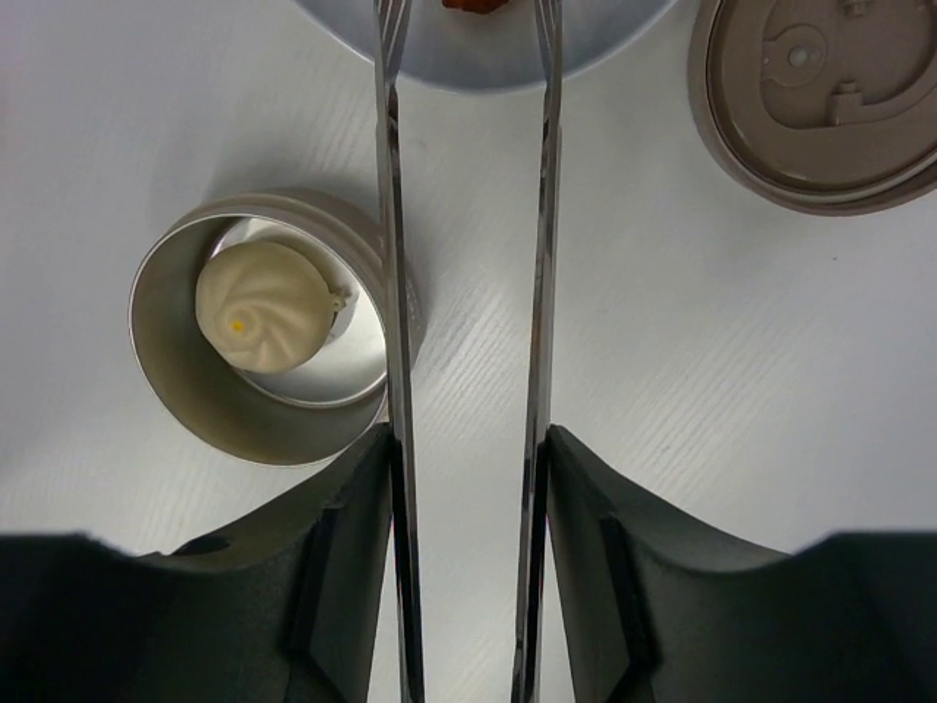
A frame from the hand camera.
Is the beige ball at (265, 303) right of the gripper or left of it?
Answer:
left
Are my fingertips within 30 cm of the lid at (814, 94)? (yes/no)
Answer:
yes
What's the remaining forward stroke to the beige ball at (265, 303)?
Answer:
8.7 cm
